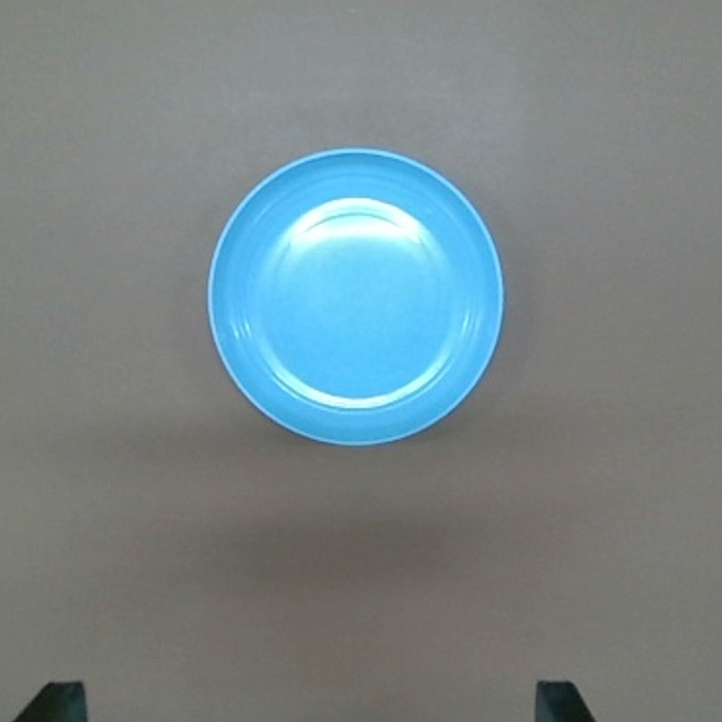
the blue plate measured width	19.8 cm
